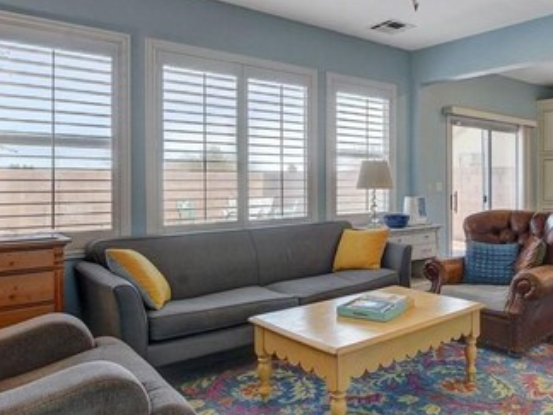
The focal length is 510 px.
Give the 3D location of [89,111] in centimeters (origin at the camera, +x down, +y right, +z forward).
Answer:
(-68, -128, 385)

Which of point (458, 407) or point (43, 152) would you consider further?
point (43, 152)

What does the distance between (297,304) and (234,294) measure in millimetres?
454

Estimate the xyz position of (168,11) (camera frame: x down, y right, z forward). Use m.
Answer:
(-1.54, -0.81, 4.12)

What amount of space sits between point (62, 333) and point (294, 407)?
1.24 metres

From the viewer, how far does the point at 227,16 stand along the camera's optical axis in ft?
14.4

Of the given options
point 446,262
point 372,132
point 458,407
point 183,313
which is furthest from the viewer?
point 372,132

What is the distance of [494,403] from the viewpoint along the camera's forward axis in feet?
8.82

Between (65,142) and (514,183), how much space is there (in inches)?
228

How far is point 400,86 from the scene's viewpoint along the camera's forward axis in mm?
5567

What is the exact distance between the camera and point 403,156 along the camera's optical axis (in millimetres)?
5650

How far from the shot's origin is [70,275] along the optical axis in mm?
3790

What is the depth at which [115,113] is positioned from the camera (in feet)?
12.9

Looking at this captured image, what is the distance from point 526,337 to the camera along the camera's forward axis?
3.28 m

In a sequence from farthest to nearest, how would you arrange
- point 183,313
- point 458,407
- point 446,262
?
1. point 446,262
2. point 183,313
3. point 458,407

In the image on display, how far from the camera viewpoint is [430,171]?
5688 millimetres

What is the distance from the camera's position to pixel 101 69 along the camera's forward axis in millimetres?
3897

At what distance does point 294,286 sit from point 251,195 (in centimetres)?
101

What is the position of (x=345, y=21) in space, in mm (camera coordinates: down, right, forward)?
(-1756, 665, 4676)

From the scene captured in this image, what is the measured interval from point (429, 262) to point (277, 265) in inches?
48.9

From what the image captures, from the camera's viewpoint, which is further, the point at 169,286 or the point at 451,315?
the point at 169,286

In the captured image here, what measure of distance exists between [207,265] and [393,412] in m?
1.79

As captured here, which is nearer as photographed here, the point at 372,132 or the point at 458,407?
the point at 458,407
